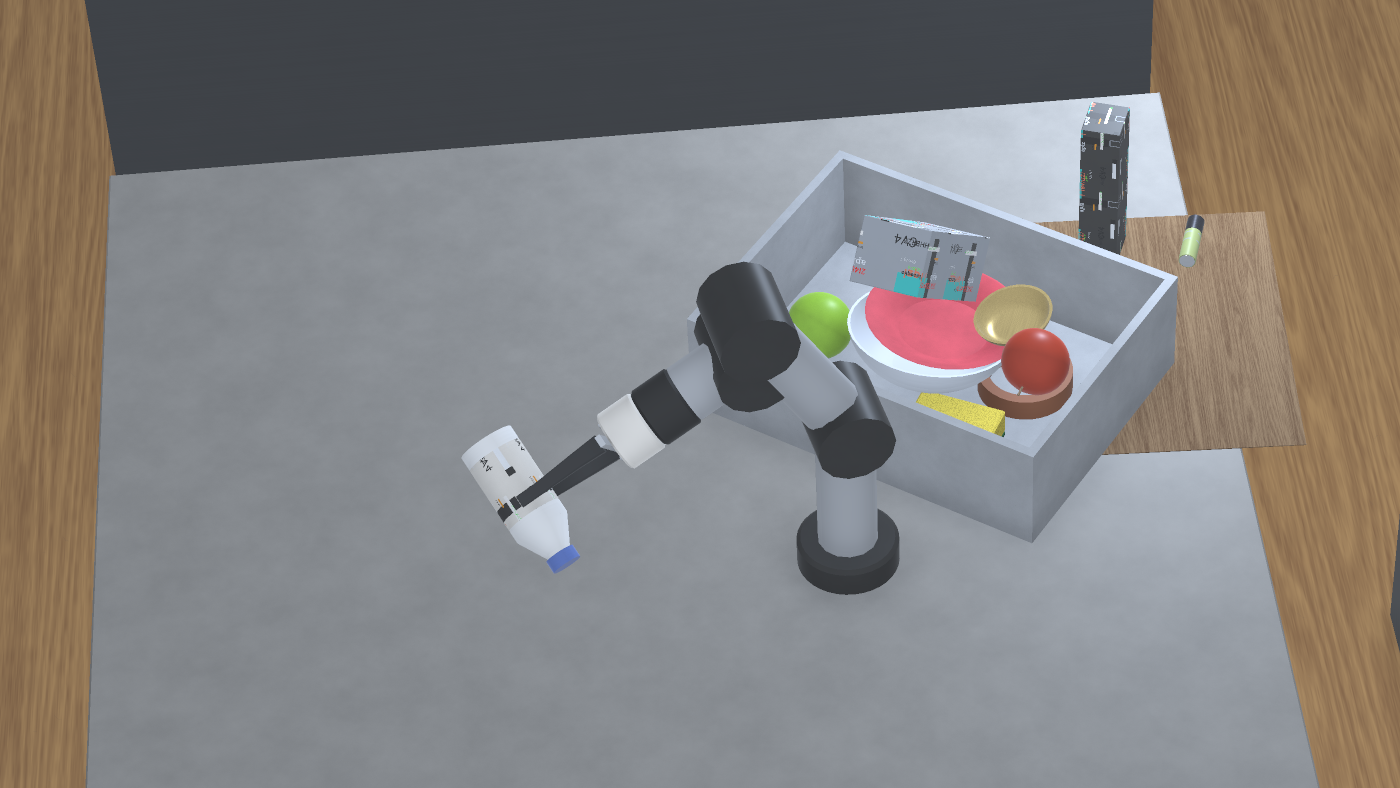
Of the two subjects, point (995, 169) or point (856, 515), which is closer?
point (856, 515)

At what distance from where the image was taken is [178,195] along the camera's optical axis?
4.801 meters

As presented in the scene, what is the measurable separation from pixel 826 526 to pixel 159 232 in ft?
2.950

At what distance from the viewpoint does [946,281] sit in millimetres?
4400

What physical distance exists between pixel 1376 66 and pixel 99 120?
1822 millimetres

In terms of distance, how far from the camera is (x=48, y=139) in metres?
6.263

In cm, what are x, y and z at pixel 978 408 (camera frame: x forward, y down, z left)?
(445.2, 1.5, -28.2)

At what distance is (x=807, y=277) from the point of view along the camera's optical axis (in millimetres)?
4642

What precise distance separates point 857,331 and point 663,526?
0.294 metres

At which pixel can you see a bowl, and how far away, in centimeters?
(1012, 312), 448.7 centimeters

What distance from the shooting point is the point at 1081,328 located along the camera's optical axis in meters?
4.573

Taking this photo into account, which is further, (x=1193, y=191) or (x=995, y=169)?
(x=1193, y=191)

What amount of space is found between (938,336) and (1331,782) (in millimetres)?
1093

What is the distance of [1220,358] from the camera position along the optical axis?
14.907 feet

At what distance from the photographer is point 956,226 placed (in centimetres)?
458.1

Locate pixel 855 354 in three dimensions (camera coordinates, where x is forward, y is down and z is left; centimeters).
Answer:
(456.7, -4.1, -16.1)

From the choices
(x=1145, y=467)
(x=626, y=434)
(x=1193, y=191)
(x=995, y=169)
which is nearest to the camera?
(x=626, y=434)

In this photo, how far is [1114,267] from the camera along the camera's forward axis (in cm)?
448.7
